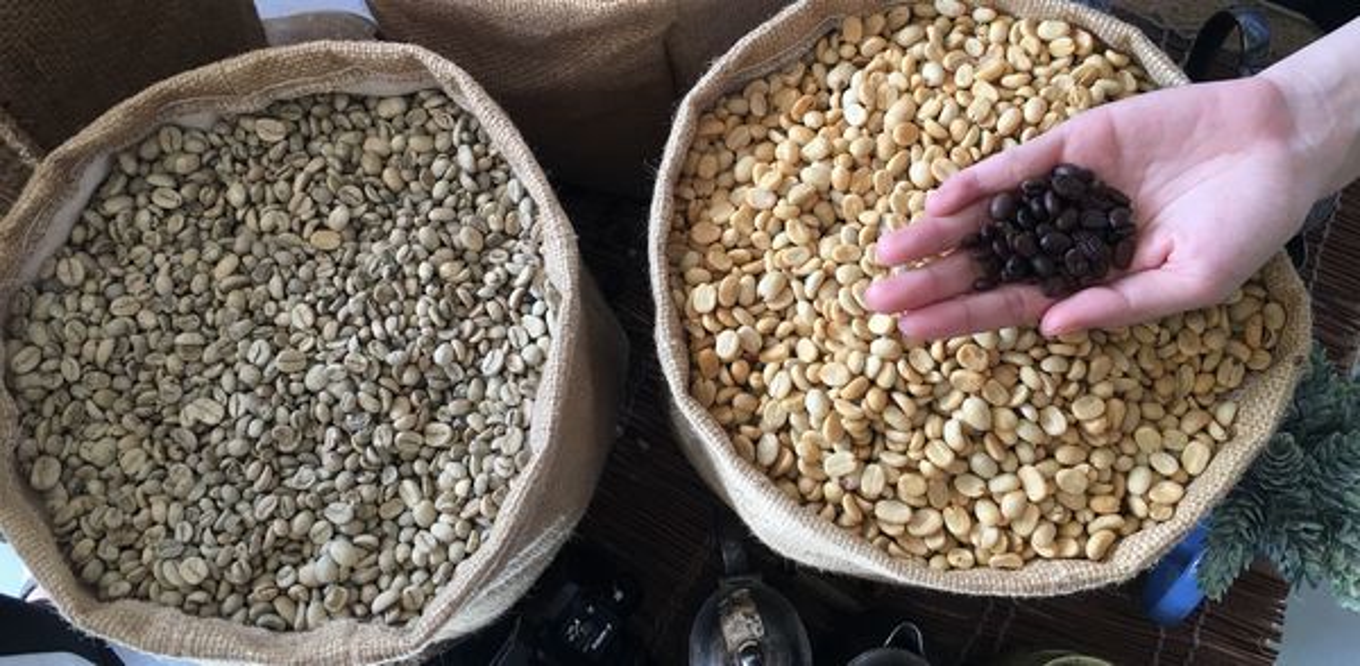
camera depth of the coffee bean pile near <1055, 234> - 28 inches.
